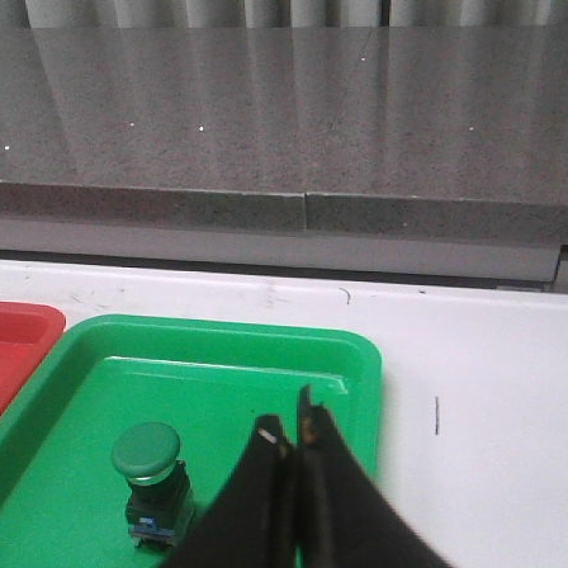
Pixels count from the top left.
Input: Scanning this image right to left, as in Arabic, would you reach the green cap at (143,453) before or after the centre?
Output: after
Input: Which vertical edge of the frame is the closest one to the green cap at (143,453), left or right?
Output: left
